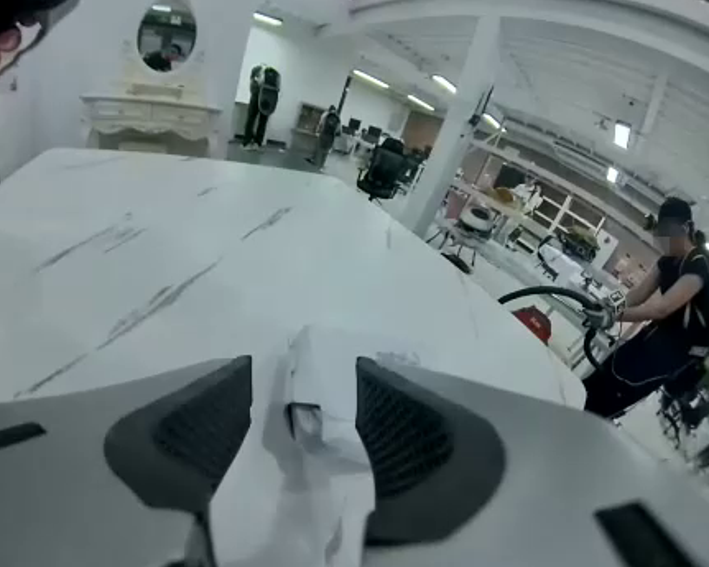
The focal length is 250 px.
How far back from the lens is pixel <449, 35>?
approximately 89.6 inches
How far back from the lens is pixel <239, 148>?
approximately 131.0 inches
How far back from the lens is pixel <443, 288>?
approximately 13.9 inches
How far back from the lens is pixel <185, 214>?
approximately 9.8 inches
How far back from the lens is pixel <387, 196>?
approximately 133.1 inches
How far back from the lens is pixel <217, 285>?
approximately 7.7 inches
